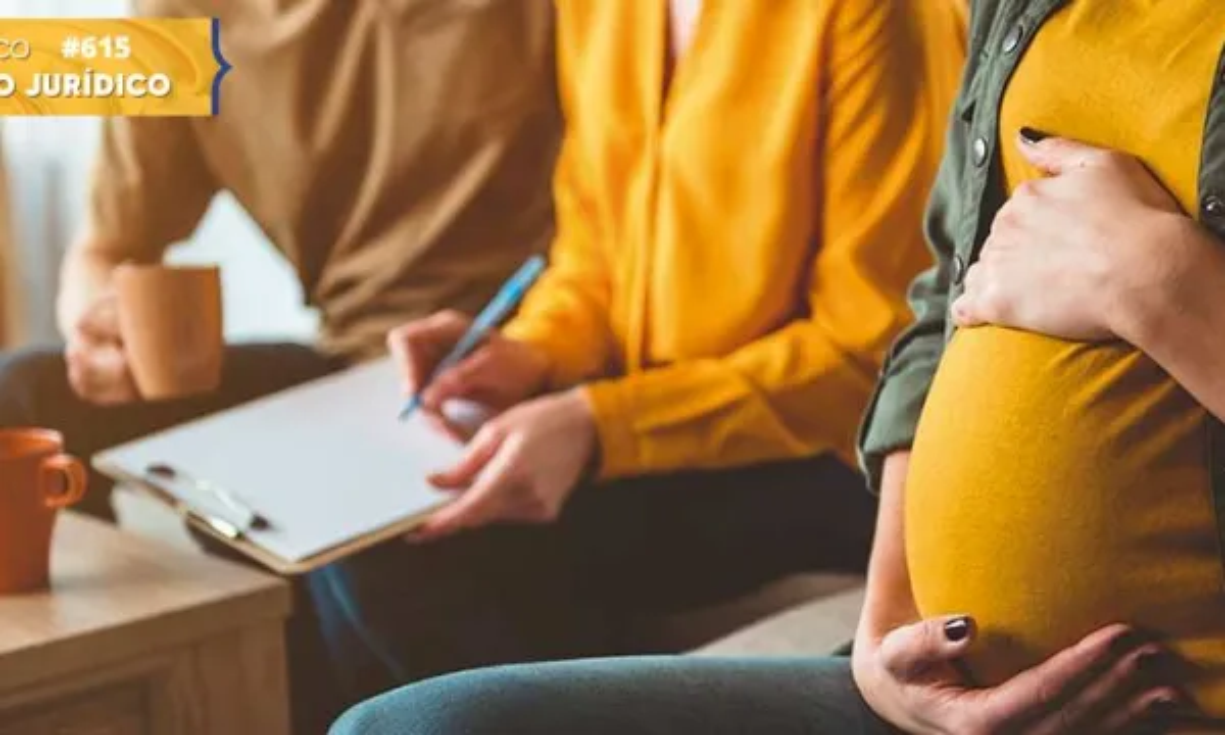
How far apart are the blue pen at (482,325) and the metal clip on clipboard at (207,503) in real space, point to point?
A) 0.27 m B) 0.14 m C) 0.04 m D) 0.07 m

A

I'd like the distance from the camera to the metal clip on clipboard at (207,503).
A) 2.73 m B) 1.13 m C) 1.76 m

C

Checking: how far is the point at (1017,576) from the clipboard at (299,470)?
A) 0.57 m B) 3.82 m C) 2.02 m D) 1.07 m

A

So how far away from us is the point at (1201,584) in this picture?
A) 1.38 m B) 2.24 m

A

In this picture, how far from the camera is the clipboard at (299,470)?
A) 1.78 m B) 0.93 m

A

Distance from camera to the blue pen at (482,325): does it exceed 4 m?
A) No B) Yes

A

